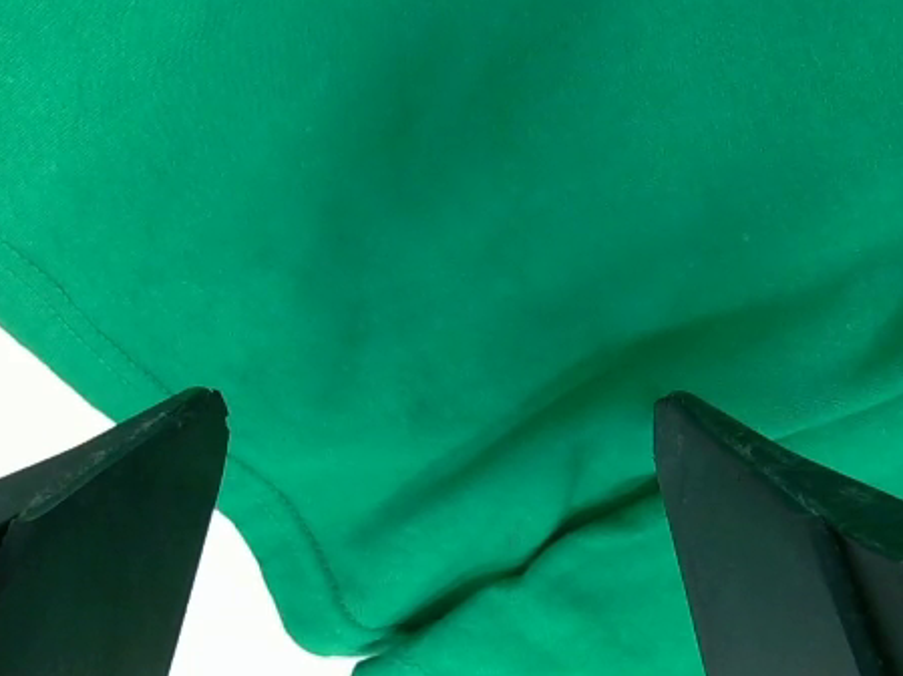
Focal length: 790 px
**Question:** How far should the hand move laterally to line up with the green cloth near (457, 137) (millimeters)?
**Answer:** 4 to the right

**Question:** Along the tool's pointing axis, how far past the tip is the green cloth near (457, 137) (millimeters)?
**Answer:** 41

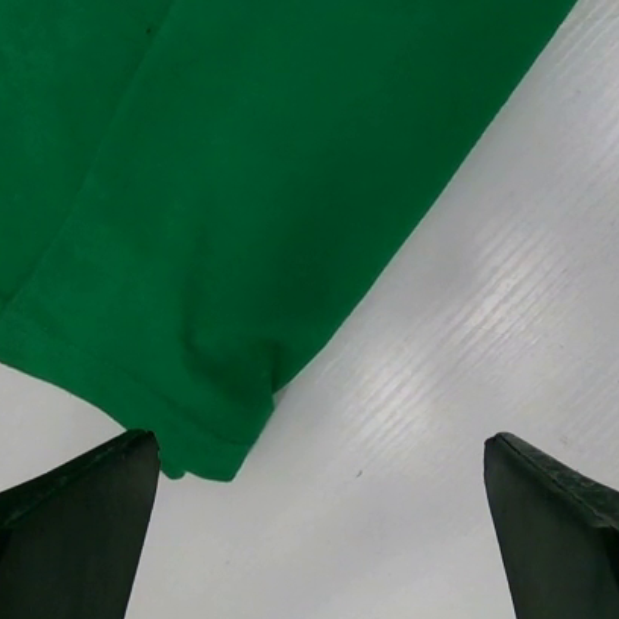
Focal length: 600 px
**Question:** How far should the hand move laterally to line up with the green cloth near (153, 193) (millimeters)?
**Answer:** 57 to the left

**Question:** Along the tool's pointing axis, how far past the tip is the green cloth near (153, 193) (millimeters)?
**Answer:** 89

